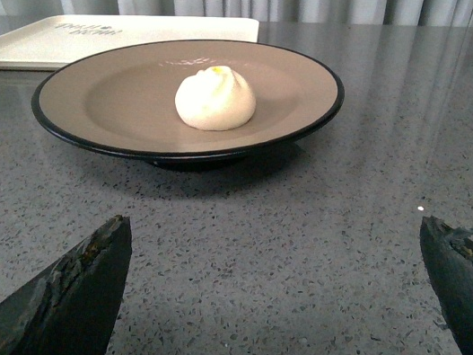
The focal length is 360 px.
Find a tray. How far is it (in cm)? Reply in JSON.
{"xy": [53, 42], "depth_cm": 53.0}
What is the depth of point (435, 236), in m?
0.09
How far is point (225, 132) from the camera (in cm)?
25.3
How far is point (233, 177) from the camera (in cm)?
24.3
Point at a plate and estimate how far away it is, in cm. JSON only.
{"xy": [107, 103], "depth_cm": 27.9}
